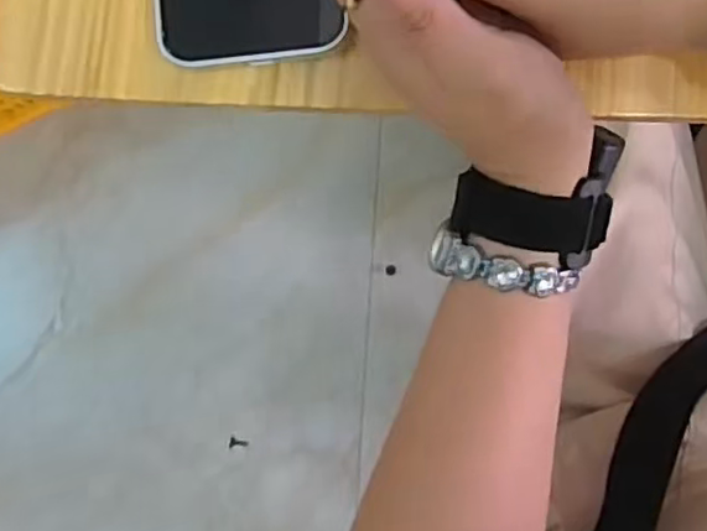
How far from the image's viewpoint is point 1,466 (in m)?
1.188

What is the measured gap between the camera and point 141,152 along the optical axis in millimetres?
1129

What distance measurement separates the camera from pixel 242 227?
1.107 m

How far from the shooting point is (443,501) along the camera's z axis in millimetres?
304

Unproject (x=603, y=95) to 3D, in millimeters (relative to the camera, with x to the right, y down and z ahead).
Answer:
(105, -71, 303)

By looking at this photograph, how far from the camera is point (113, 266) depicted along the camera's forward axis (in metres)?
1.161

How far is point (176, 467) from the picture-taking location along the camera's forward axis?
1152 millimetres

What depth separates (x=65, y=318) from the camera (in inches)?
46.53

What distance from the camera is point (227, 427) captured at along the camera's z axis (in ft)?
3.732

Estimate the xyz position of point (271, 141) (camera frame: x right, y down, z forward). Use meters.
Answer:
(-0.103, -0.173, 1.071)

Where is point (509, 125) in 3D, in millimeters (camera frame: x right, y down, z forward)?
(52, -47, 249)

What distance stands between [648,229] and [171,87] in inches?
11.21

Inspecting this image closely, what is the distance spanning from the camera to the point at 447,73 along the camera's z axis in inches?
9.47
